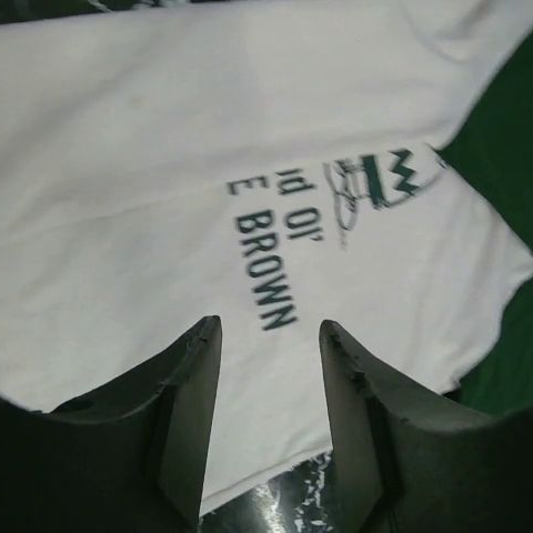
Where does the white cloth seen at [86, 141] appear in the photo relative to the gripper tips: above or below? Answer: Above.
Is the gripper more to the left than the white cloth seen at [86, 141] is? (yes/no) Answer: No.
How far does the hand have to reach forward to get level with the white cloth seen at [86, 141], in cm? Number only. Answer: 15.5
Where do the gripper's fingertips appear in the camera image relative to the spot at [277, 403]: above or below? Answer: Above.
